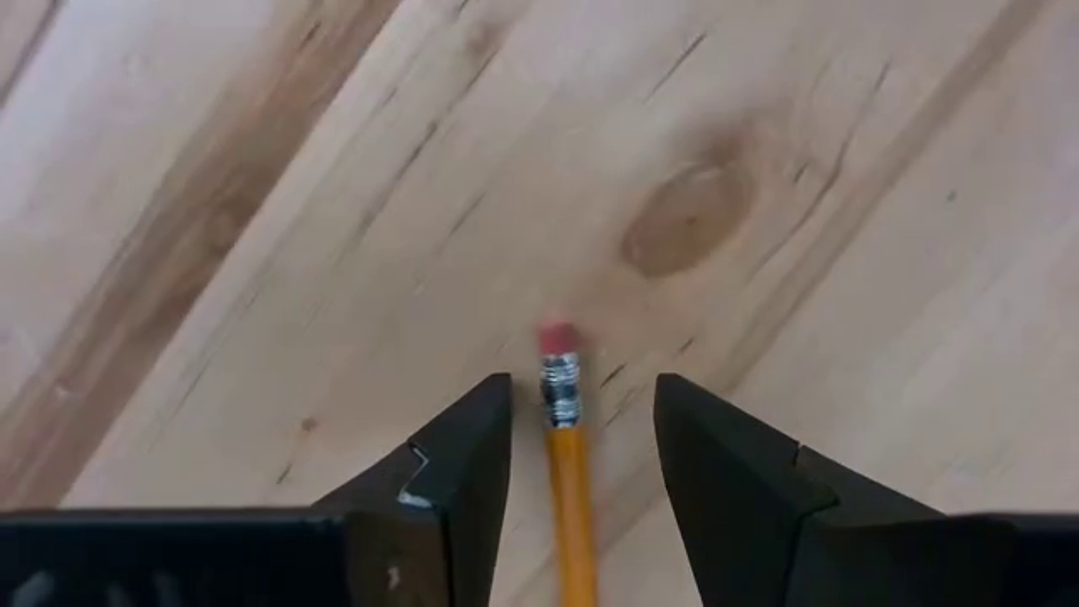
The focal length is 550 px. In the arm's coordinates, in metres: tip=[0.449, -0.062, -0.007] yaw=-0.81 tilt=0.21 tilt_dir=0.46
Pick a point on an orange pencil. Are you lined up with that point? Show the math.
Orange pencil: pixel (567, 452)
Where the gripper would land: (591, 399)
Offset right in the picture ≈ -0.005 m
Offset up in the picture ≈ -0.009 m
Picture right, in the arm's axes = (cos(yaw), sin(yaw)) = (cos(-0.81), sin(-0.81)) = (0.689, -0.724)
Picture up, in the arm's axes = (-sin(yaw), cos(yaw)) = (0.724, 0.689)
Move = offset right * picture right + offset up * picture up = -0.005 * (0.689, -0.724) + (-0.009) * (0.724, 0.689) = (-0.010, -0.003) m
New position = tip + move = (0.449, -0.062) + (-0.010, -0.003) = (0.439, -0.065) m
Distance to move = sqrt((-0.010)^2 + (-0.003)^2) = 0.010 m
Lined up (within 0.02 m)? 0.010 < 0.02, so yes
